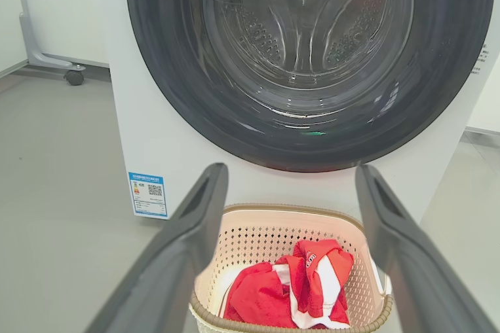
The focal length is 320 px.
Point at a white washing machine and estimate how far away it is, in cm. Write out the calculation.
Position in the image: (301, 3)
Edge pixels: (108, 55), (495, 55)
Apparent size = 495 - 108 = 387 px
Physical size: about 59.8 cm
Depth = focal length * physical size / apparent size = 320 * 59.8 / 387 = 49.4 cm
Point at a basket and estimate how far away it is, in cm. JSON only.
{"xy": [263, 227], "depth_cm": 60.0}
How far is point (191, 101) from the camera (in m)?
0.506
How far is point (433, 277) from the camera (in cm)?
6.6
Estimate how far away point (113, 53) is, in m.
0.503
